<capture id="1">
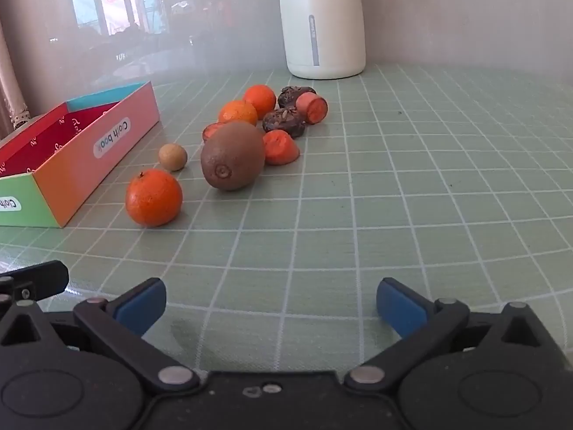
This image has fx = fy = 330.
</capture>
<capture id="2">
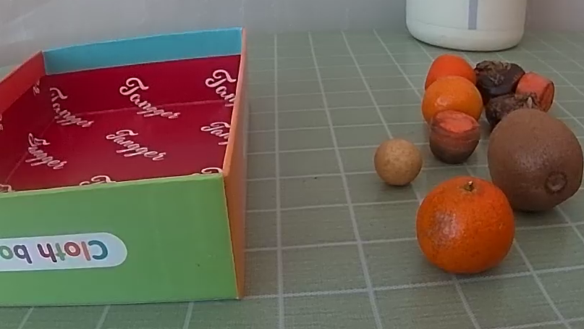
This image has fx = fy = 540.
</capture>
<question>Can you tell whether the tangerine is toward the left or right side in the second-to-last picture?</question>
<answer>left</answer>
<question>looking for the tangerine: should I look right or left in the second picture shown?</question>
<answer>right</answer>
